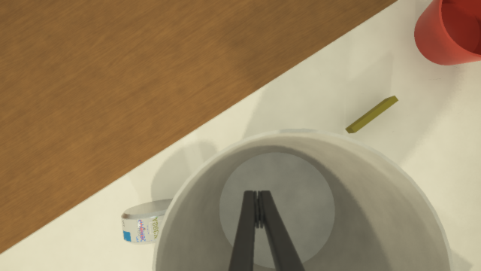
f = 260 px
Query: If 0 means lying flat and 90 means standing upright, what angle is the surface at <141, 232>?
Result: 4 degrees
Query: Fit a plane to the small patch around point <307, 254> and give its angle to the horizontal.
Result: 0 degrees
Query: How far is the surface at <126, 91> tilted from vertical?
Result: 90 degrees
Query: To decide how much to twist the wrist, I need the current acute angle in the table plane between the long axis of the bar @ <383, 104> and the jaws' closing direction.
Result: 36 degrees
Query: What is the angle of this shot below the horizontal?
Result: 87 degrees
